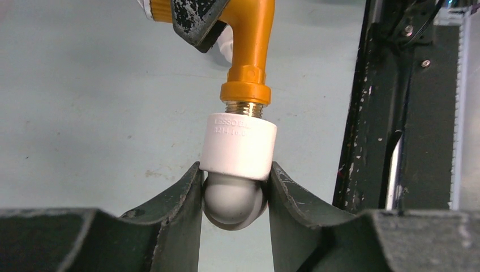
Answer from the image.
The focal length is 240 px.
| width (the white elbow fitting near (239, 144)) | 3.5 centimeters |
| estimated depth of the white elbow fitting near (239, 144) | 11.7 centimeters |
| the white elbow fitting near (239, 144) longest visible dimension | 5.9 centimeters |
